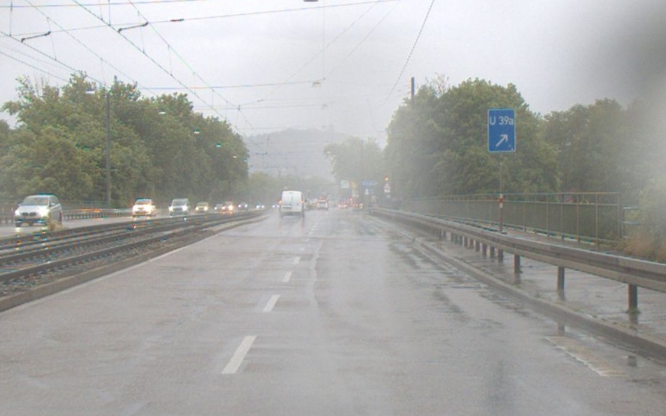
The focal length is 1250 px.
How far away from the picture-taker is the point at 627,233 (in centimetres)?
3030

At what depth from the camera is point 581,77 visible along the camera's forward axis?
27289mm

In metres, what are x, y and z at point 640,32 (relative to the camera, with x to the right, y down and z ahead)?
(6.66, -3.61, 26.87)

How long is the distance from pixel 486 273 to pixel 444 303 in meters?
4.02

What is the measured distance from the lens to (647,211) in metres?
27.8

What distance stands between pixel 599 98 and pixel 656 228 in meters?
3.05

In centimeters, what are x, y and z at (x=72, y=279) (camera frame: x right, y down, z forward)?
(-433, 113, 2093)

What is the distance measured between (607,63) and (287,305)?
1209 cm

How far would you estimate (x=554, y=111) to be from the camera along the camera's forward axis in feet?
89.7

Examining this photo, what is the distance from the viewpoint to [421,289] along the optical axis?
2775cm

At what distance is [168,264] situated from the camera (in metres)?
27.4

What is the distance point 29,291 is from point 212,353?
6585mm

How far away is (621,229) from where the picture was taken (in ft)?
100

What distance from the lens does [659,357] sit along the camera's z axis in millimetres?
12107

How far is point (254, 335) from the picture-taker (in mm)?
13826

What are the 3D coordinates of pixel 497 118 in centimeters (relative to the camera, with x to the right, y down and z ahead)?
(365, -188, 2758)
